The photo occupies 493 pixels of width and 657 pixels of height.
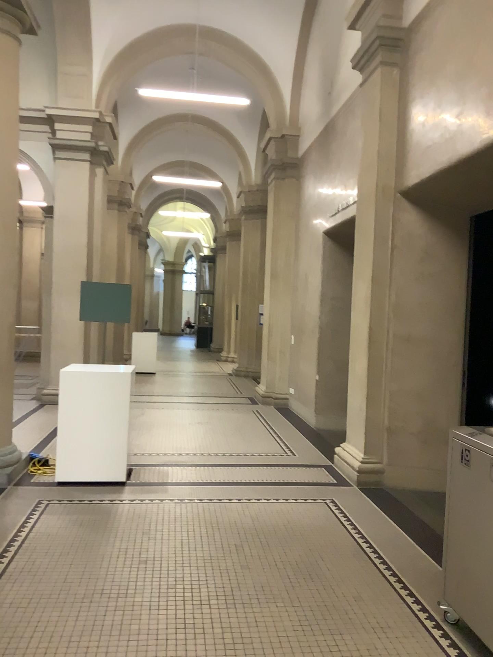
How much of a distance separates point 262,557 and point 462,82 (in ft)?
11.7

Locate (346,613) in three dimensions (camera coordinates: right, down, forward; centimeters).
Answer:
(53, 154, 288)

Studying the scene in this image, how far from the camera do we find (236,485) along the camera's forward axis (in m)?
4.88

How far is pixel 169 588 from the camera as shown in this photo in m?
3.04

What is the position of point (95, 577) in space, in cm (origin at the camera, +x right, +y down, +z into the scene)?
(-86, 146, 312)

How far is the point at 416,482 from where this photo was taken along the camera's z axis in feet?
16.3

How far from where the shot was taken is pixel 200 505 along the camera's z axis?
4352 mm

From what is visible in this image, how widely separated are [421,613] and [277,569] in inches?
33.5

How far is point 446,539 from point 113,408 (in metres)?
3.01

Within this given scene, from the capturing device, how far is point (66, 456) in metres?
4.82

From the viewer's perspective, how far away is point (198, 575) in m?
3.20

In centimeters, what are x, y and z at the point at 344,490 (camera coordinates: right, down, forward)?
(87, 150, 486)

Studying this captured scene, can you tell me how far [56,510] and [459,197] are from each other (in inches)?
159

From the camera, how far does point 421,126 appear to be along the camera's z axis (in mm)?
4641

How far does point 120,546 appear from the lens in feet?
11.6

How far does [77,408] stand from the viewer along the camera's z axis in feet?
15.8
